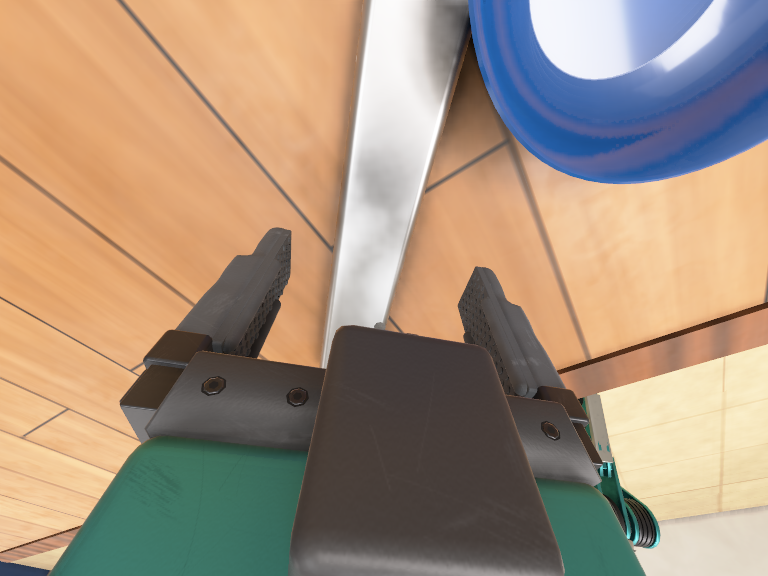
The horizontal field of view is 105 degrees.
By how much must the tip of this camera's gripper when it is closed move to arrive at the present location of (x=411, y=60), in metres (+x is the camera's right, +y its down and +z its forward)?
(0.014, -0.095, -0.022)

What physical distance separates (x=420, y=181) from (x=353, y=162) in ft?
0.127

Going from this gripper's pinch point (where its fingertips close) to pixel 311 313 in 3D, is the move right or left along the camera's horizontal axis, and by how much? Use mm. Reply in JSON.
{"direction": "left", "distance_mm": 59}

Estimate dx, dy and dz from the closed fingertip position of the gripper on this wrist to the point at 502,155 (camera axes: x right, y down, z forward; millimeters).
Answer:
(71, -68, 15)

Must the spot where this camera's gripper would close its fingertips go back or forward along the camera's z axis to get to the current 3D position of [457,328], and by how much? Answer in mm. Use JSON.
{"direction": "forward", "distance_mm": 98}

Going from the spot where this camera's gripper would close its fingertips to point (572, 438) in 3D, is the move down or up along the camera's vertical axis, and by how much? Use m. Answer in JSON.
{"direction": "down", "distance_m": 0.046}

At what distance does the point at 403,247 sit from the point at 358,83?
3.61 inches

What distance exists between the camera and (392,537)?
3.2 centimetres

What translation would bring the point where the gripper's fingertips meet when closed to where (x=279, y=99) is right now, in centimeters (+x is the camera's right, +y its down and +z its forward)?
(-5.5, -9.2, 0.1)

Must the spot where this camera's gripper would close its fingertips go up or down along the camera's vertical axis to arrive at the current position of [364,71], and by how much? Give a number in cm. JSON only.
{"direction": "up", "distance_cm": 9.2}

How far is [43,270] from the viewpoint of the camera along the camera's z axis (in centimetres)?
22.8

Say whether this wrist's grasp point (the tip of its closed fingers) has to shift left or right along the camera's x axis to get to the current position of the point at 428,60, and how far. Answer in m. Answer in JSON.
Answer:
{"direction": "right", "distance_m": 0.022}

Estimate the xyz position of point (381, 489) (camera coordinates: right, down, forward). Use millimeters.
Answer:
(0, 24, 35)

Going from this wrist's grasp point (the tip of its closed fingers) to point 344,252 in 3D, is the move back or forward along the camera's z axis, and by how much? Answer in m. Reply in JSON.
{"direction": "forward", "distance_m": 0.038}

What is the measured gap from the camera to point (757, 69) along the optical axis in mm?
125

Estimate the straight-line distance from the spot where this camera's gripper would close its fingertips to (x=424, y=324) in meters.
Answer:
0.110

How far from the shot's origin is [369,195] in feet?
0.568

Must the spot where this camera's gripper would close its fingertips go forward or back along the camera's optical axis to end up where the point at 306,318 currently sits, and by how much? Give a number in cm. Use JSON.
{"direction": "forward", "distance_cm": 9.4}

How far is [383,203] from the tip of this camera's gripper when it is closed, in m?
0.045

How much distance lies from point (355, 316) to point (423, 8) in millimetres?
179
